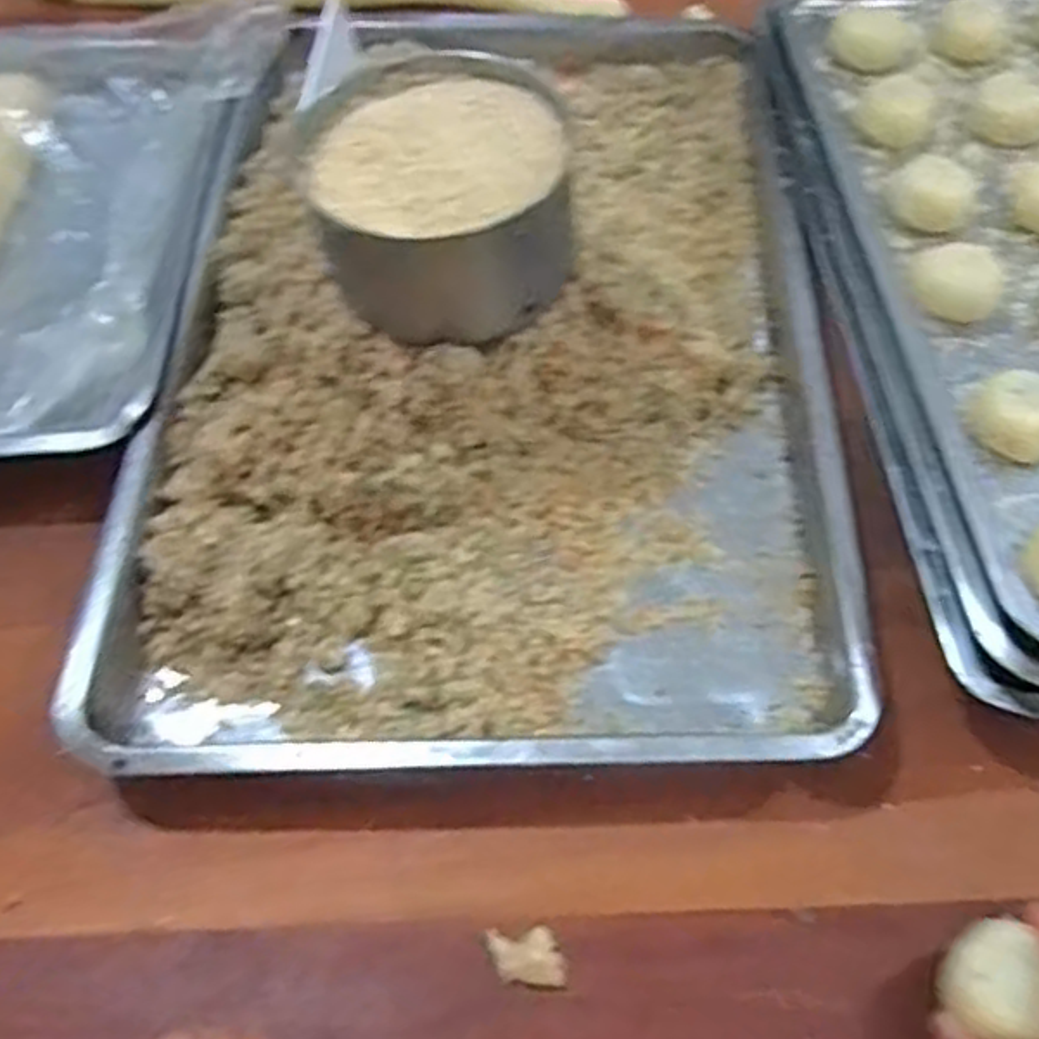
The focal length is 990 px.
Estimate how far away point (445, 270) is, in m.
0.48
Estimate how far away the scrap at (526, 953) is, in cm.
45.7
